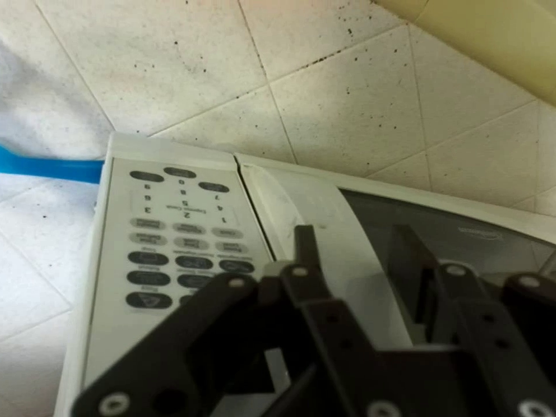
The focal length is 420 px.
How far is the point at <270, 139> located from the point at <231, 78> in cm?
Just about 5.4 cm.
Identify the one closer to the camera: the point at <120, 30> or the point at <314, 153>.
Pretty sure it's the point at <120, 30>.
Is the separation between the point at <202, 33> and the camera under 20 cm?
no
How far is the point at <202, 33> located from the point at <68, 36> in cm?
Around 7.9 cm.
Given the point at <68, 36> and the point at <76, 172>, return the one closer to the camera.
Going with the point at <68, 36>.
Length of the straight line joining the point at <76, 172> and the point at <314, 153> in cm?
They're about 17.4 cm apart.
What's the depth to the point at <231, 78> in cm?
Depth: 28.8 cm.
I want to know how far the point at <270, 139> is from the camera. [cm]
I'd say 31.9 cm.
